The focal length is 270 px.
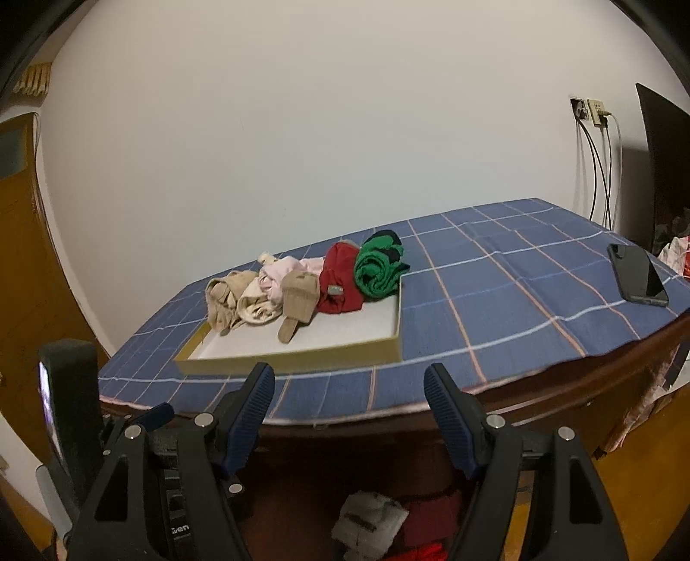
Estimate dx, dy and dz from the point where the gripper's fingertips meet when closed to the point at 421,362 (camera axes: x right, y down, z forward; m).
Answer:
(0.063, 0.023, 0.095)

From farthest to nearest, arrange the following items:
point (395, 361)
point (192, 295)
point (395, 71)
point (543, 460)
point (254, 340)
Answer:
1. point (192, 295)
2. point (395, 71)
3. point (254, 340)
4. point (395, 361)
5. point (543, 460)

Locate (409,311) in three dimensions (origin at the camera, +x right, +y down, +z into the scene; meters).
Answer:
(0.070, 0.019, 0.299)

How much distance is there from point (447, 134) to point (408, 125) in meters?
0.099

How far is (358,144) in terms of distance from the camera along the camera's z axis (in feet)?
1.882

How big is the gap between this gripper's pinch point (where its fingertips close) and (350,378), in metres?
0.112

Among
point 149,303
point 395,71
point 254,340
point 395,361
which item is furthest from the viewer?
point 149,303

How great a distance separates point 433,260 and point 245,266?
21.70 inches

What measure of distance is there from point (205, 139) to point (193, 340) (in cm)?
58.2

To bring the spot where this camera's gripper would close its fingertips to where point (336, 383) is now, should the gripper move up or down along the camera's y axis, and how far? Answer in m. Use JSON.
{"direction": "down", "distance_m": 0.044}

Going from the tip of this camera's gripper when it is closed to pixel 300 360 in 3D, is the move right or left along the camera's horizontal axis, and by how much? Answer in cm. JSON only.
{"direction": "left", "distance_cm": 4.7}

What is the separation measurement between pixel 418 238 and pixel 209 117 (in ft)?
2.139

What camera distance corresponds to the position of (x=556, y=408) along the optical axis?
14.4cm

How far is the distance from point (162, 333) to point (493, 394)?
610 millimetres

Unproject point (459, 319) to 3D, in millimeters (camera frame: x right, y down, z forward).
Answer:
(115, 25, 258)

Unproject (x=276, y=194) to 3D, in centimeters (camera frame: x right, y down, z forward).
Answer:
(-19.2, -26.8, 65.5)

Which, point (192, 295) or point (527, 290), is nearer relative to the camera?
point (527, 290)

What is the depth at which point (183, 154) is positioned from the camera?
59.9 cm

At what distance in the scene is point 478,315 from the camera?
0.828 ft

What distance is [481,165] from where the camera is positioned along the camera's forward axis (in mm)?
561

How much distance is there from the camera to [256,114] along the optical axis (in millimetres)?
543

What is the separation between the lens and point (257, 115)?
0.544m

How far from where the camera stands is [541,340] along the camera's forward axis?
18.7cm

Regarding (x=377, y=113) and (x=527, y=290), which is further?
(x=377, y=113)

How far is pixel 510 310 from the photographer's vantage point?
0.781ft

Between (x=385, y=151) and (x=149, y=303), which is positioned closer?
(x=385, y=151)

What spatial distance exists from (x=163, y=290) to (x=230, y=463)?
1.057m
